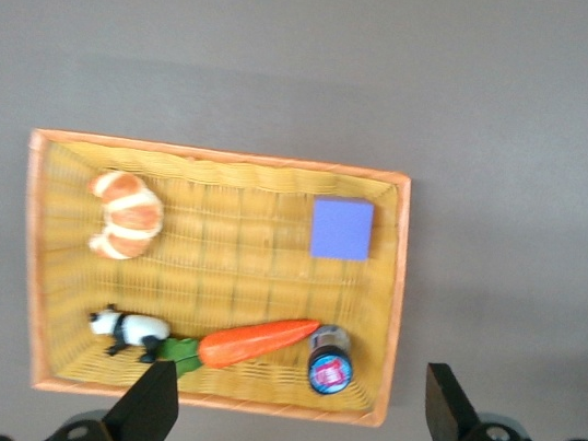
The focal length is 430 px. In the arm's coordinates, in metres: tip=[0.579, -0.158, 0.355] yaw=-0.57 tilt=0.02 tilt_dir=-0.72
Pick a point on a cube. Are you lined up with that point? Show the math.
Cube: at (342, 220)
Spot straight below the gripper: (314, 252)
Gap right in the image ≈ 0.033 m
Gap up in the image ≈ 0.044 m
Image right, in the arm's axes = (cos(yaw), sin(yaw)) = (cos(-0.57), sin(-0.57)) = (0.842, -0.540)
Image up, in the arm's axes = (-sin(yaw), cos(yaw)) = (0.540, 0.842)
Move = gap right · image right + gap up · image up = 0.033 · (0.842, -0.540) + 0.044 · (0.540, 0.842) = (0.052, 0.019) m
New position = tip + move = (0.579, -0.158) + (0.052, 0.019) = (0.631, -0.139) m
Distance to move = √(0.052² + 0.019²) = 0.055 m
Lined up (within 0.02 m)? 0.055 ≥ 0.02, so no
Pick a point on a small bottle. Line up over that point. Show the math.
Small bottle: at (330, 371)
Spot straight below the gripper: (314, 252)
Gap right in the image ≈ 0.016 m
Gap up in the image ≈ -0.112 m
Image right, in the arm's axes = (cos(yaw), sin(yaw)) = (cos(-0.57), sin(-0.57)) = (0.842, -0.540)
Image up, in the arm's axes = (-sin(yaw), cos(yaw)) = (0.540, 0.842)
Move = gap right · image right + gap up · image up = 0.016 · (0.842, -0.540) + (-0.112) · (0.540, 0.842) = (-0.047, -0.103) m
New position = tip + move = (0.579, -0.158) + (-0.047, -0.103) = (0.532, -0.261) m
Distance to move = √((-0.047)² + (-0.103)²) = 0.113 m
Lined up already (within 0.02 m)? 0.113 ≥ 0.02, so no
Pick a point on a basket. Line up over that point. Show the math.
Basket: at (228, 264)
Spot straight below the gripper: (314, 252)
Gap right in the image ≈ -0.102 m
Gap up in the image ≈ -0.011 m
Image right, in the arm's axes = (cos(yaw), sin(yaw)) = (cos(-0.57), sin(-0.57)) = (0.842, -0.540)
Image up, in the arm's axes = (-sin(yaw), cos(yaw)) = (0.540, 0.842)
Move = gap right · image right + gap up · image up = -0.102 · (0.842, -0.540) + (-0.011) · (0.540, 0.842) = (-0.092, 0.046) m
New position = tip + move = (0.579, -0.158) + (-0.092, 0.046) = (0.487, -0.112) m
Distance to move = √((-0.092)² + 0.046²) = 0.103 m
Lined up already (within 0.02 m)? 0.103 ≥ 0.02, so no
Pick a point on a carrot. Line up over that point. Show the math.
Carrot: at (231, 346)
Spot straight below the gripper: (314, 252)
Gap right in the image ≈ -0.097 m
Gap up in the image ≈ -0.101 m
Image right, in the arm's axes = (cos(yaw), sin(yaw)) = (cos(-0.57), sin(-0.57)) = (0.842, -0.540)
Image up, in the arm's axes = (-sin(yaw), cos(yaw)) = (0.540, 0.842)
Move = gap right · image right + gap up · image up = -0.097 · (0.842, -0.540) + (-0.101) · (0.540, 0.842) = (-0.136, -0.033) m
New position = tip + move = (0.579, -0.158) + (-0.136, -0.033) = (0.443, -0.191) m
Distance to move = √((-0.136)² + (-0.033)²) = 0.140 m
Lined up already (within 0.02 m)? 0.140 ≥ 0.02, so no
